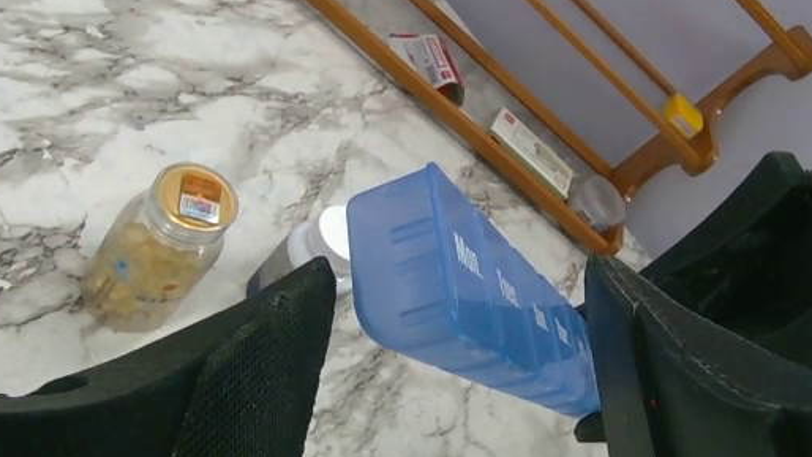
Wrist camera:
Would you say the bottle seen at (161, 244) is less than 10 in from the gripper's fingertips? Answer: yes
